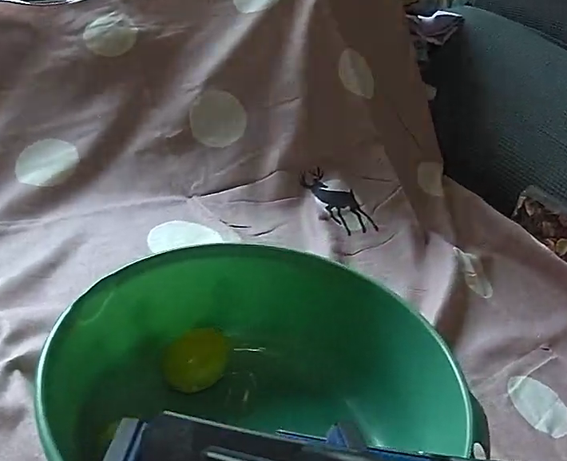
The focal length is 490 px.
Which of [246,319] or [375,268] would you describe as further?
[375,268]

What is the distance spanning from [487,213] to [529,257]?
0.081 meters

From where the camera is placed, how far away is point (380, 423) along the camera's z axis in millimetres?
264

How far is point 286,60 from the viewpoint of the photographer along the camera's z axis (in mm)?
570

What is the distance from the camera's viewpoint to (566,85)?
25.73 inches

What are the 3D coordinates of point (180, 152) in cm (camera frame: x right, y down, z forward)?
(-11.0, -8.7, 52.3)

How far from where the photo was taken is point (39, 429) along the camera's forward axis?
0.156 m

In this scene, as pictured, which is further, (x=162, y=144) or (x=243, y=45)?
(x=243, y=45)

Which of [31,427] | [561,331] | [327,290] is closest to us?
[31,427]

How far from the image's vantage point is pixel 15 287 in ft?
1.053

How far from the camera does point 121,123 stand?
51.3 centimetres

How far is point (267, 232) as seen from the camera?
1.557 ft

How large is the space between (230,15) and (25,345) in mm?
486

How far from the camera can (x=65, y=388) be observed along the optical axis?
0.668ft

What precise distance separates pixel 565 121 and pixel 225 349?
612 mm

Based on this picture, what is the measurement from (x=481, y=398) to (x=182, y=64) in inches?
18.79

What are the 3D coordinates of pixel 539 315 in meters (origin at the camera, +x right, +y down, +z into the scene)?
(0.285, 0.084, 0.486)

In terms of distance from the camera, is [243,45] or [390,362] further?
[243,45]

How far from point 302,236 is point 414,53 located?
348 millimetres

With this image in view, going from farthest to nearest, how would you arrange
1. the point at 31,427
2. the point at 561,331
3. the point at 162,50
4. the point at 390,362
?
the point at 162,50, the point at 561,331, the point at 390,362, the point at 31,427

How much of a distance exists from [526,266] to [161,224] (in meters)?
0.439

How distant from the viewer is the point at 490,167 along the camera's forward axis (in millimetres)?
643

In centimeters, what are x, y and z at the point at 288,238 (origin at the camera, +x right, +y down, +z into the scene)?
(0.5, 0.8, 47.4)
